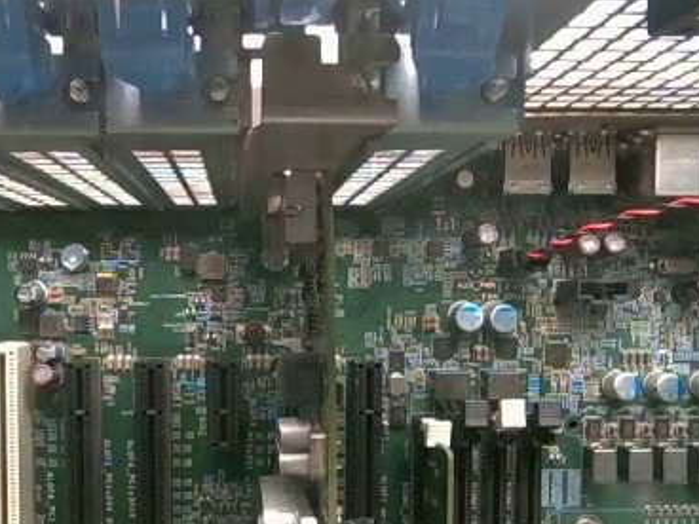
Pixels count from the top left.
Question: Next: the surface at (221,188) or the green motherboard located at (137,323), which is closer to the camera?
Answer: surface at (221,188)

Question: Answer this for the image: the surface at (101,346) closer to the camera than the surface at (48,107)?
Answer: no

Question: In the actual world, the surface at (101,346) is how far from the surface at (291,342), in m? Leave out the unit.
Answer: 0.056

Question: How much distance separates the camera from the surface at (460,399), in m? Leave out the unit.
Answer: 0.222

